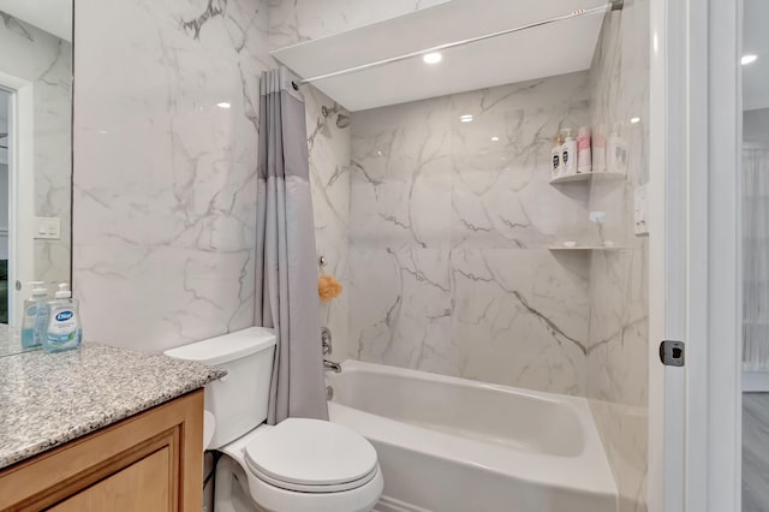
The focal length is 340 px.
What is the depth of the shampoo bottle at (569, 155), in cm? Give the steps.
Edges: (569, 129), (568, 175)
True size ≈ 23.5 cm
Size in pixels = sqrt((569 - 568)^2 + (175 - 129)^2) = 46 px
Distance = focal length * true size / size in pixels = 340 * 23.5 / 46 = 173.7 cm
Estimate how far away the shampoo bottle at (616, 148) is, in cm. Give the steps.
Edges: (617, 124), (617, 173)
True size ≈ 17.2 cm
Size in pixels = 173 - 124 = 49 px
Distance = focal length * true size / size in pixels = 340 * 17.2 / 49 = 119.3 cm
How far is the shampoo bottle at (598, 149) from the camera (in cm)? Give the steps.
Edges: (598, 125), (599, 172)
True size ≈ 20.4 cm
Size in pixels = sqrt((599 - 598)^2 + (172 - 125)^2) = 47 px
Distance = focal length * true size / size in pixels = 340 * 20.4 / 47 = 147.6 cm
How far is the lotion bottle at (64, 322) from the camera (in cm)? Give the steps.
Edges: (64, 283), (52, 352)
True size ≈ 18.5 cm
Size in pixels = sqrt((64 - 52)^2 + (352 - 283)^2) = 70 px
Distance = focal length * true size / size in pixels = 340 * 18.5 / 70 = 89.9 cm
